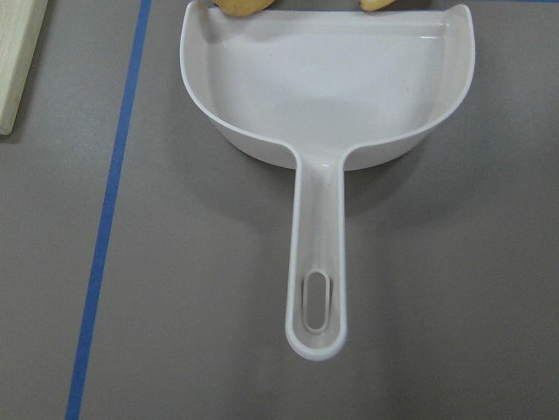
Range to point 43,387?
The depth is 292 millimeters.
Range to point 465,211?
The depth is 310 millimeters.
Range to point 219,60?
The depth is 358 millimeters.
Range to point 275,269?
The depth is 306 millimeters.
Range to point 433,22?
The depth is 351 millimeters.
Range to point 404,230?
The depth is 308 millimeters.
